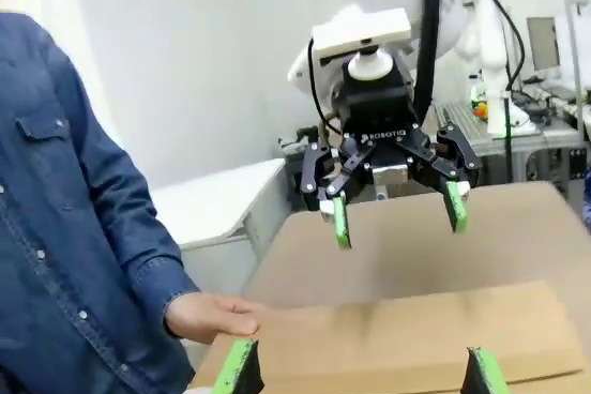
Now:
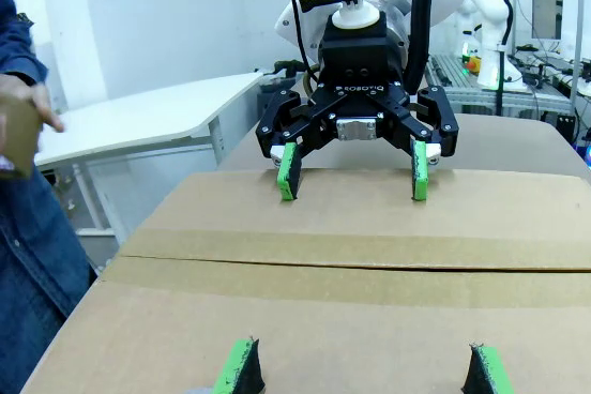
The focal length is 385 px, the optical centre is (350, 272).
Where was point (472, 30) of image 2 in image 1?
[477, 73]
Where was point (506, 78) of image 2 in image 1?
[514, 123]
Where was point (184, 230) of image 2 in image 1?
hidden
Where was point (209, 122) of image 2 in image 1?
[243, 219]
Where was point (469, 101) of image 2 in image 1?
[482, 151]
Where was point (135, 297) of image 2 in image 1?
out of view
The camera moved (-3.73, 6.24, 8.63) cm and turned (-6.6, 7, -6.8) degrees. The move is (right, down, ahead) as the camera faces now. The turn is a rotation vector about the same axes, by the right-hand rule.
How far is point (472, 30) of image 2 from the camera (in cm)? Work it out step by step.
Same point in image 1: (477, 73)
Lens distortion: too large to triangulate
Depth ~ 160.1 cm
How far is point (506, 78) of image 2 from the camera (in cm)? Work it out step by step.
Same point in image 1: (514, 123)
Lens distortion: too large to triangulate
Depth ~ 125.0 cm
